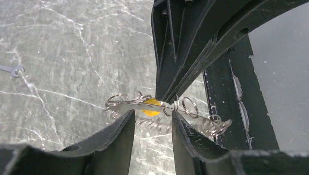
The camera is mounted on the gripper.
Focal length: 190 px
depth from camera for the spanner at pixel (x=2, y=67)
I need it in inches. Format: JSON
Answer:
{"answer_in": 20.1}
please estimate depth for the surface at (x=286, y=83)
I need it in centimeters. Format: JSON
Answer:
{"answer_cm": 40.1}
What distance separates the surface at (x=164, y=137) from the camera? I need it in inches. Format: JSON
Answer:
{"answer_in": 15.1}
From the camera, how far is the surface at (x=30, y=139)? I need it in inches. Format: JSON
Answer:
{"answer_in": 16.4}
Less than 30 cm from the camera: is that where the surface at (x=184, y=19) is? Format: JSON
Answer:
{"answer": true}
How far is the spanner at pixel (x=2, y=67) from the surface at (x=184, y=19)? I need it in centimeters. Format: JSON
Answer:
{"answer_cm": 57.0}
